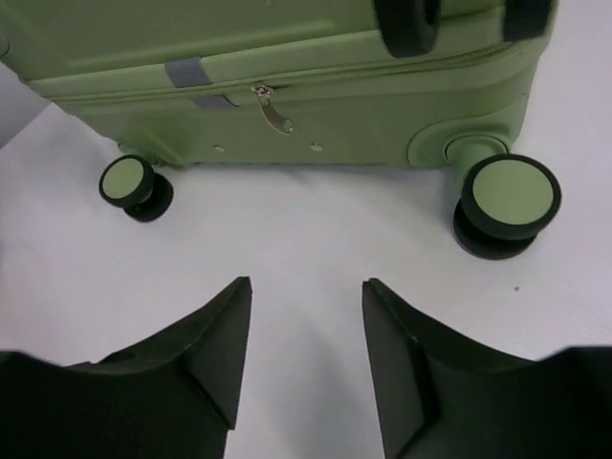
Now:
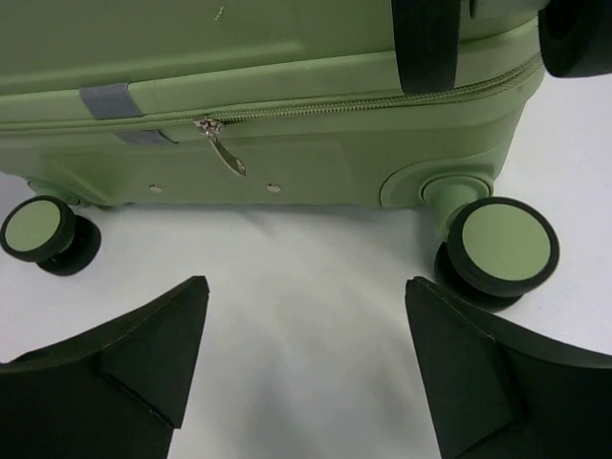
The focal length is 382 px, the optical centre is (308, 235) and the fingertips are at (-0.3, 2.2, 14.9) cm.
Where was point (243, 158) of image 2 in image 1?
[292, 119]
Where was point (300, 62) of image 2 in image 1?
[333, 37]
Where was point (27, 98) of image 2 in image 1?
[125, 72]
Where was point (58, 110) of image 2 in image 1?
[148, 80]
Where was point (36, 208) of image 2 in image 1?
[126, 165]
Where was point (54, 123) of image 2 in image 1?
[143, 92]
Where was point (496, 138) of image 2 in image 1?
[506, 99]
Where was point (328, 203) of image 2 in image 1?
[363, 162]
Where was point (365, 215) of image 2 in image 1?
[398, 174]
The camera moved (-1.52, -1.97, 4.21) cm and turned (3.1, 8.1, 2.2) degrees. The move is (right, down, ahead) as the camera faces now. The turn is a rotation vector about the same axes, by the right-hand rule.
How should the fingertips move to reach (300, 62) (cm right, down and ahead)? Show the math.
Match in image 1: (333, 37)
Lens distortion: small
With the camera's turn undone = (333, 37) rotated by (-3.1, -8.1, -2.2) degrees = (272, 62)
Shift in x = 272 - 300 = -28 px
Pixels from centre = 272 - 308 = -36 px
Depth = (focal length * move right - pixels from centre * move ahead) / shift = (382 * (-1.52) - (-36) * 4.21) / (-28) = (-580.64 - (-151.56)) / (-28) = -429.08 / (-28) = 15.3 cm
Right of the camera = (x - centre x) * depth / focal length = (300 - 308) * 15.3 / 382 = -0.3 cm
Down from the camera = (y - centre y) * depth / focal length = (62 - 235) * 15.3 / 382 = -6.9 cm
From the fingertips = (right, down, depth) - fingertips = (-0.3, -6.9, 15.3) - (-0.3, 2.2, 14.9) = (0.0, -9.1, 0.4) cm
Would the fingertips close on that exact spot? no
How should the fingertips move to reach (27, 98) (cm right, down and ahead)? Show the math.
Match in image 1: (125, 72)
Lens distortion: small
With the camera's turn undone = (125, 72) rotated by (-3.1, -8.1, -2.2) degrees = (52, 92)
Shift in x = 52 - 27 = 25 px
Pixels from centre = 52 - 308 = -256 px
Depth = (focal length * move right - pixels from centre * move ahead) / shift = (382 * (-1.52) - (-256) * 4.21) / 25 = (-580.64 - (-1077.76)) / 25 = 497.12 / 25 = 19.9 cm
Right of the camera = (x - centre x) * depth / focal length = (27 - 308) * 19.9 / 382 = -14.6 cm
Down from the camera = (y - centre y) * depth / focal length = (98 - 235) * 19.9 / 382 = -7.1 cm
From the fingertips = (right, down, depth) - fingertips = (-14.6, -7.1, 19.9) - (-0.3, 2.2, 14.9) = (-14.3, -9.3, 5.0) cm
Would the fingertips close on that exact spot? no
